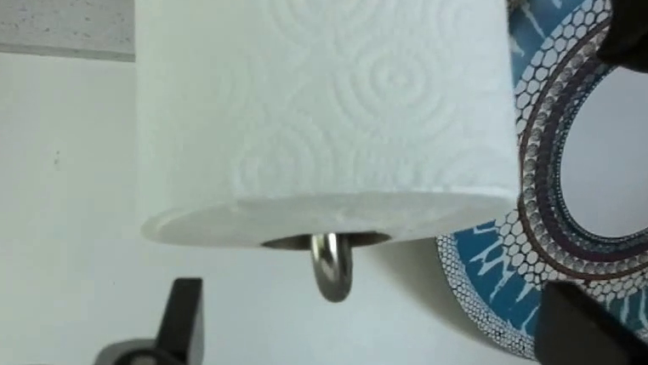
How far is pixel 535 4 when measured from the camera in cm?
50.5

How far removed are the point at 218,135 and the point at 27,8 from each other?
356mm

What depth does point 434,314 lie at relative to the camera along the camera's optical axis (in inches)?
22.43

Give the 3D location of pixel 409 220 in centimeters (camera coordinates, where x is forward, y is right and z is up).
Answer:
(19.0, 2.5, -1.2)

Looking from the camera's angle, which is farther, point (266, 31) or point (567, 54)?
point (567, 54)

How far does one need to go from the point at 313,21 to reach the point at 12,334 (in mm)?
392

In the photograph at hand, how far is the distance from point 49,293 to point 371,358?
27.6 cm

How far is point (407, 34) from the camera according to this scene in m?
0.167

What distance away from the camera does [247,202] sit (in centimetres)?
15.9

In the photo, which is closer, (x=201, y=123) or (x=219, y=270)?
(x=201, y=123)

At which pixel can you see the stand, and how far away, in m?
[333, 269], 0.194 m

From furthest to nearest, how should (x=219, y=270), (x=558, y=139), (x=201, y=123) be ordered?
(x=558, y=139)
(x=219, y=270)
(x=201, y=123)

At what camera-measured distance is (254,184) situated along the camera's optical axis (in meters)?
0.157

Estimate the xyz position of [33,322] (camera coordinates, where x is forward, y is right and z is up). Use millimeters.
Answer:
(447, -220, -106)

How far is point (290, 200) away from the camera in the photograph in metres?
0.159

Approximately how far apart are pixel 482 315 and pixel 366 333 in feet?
0.343

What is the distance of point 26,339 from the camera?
44.4cm

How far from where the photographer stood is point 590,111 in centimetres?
55.6
